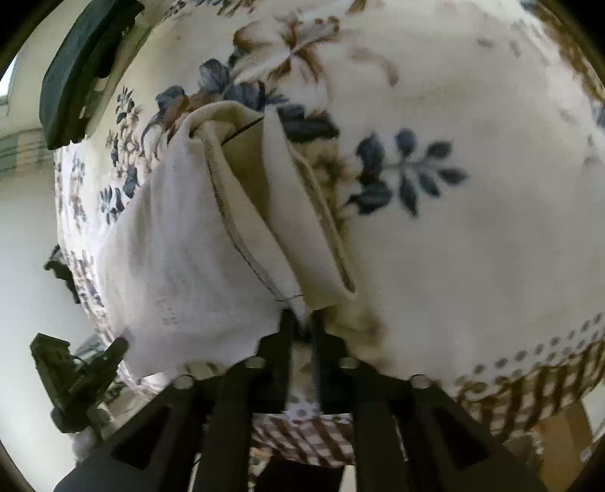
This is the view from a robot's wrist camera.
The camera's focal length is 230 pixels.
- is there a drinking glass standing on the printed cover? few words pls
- No, no glass there.
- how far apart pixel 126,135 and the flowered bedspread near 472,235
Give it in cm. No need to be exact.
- 43 centimetres.
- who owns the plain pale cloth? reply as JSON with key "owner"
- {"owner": "can't tell from the photo"}
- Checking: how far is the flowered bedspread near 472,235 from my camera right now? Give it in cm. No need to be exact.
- 12 centimetres.
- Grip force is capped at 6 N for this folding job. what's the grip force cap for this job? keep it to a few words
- 6 N
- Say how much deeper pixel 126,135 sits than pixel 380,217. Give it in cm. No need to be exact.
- 10 centimetres.
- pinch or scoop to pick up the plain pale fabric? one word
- Pinch
